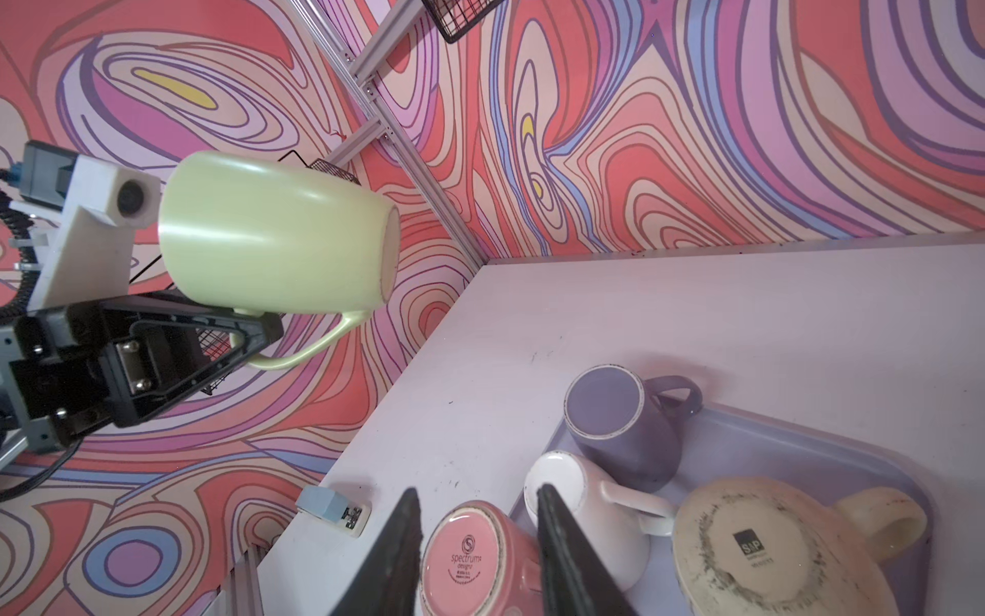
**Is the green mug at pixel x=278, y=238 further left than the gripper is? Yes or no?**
Yes

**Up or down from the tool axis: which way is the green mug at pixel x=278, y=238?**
For pointing at the green mug at pixel x=278, y=238, the required vertical shift in the gripper's own frame is up.

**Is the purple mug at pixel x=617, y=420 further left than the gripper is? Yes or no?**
No

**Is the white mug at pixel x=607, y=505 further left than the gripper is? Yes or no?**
No

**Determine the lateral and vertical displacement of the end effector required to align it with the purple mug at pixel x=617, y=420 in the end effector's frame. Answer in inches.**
Aligning the claw with the purple mug at pixel x=617, y=420 in the gripper frame takes 4.9 in to the right and 4.8 in down.

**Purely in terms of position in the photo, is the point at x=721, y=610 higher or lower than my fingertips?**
In the photo, the point at x=721, y=610 appears lower than the fingertips.

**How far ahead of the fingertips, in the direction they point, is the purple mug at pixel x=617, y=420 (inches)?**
6.1 in from the fingertips.

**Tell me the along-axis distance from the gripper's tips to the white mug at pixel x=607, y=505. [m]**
Estimated 0.103 m.

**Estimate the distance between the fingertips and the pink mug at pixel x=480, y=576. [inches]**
The fingertips are 7.7 in from the pink mug at pixel x=480, y=576.

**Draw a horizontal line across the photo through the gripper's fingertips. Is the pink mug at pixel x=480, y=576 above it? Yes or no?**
No.

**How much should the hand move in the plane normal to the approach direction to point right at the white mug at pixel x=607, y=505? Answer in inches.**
The alignment correction needed for the white mug at pixel x=607, y=505 in the gripper frame is 4.0 in to the right and 6.0 in down.

